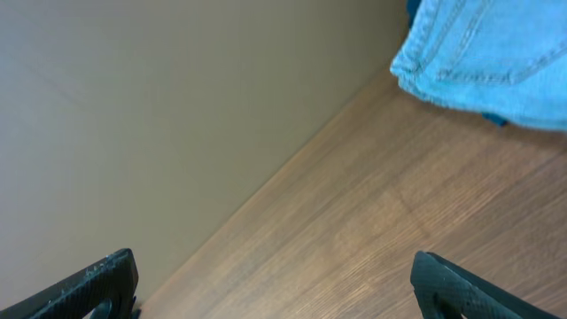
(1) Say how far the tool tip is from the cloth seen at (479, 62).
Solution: Approximately 355 mm.
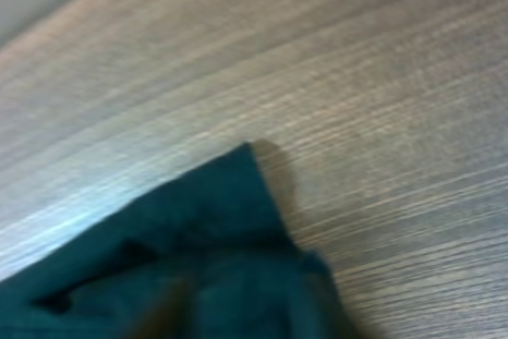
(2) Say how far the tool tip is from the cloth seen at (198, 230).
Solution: Approximately 108 mm.
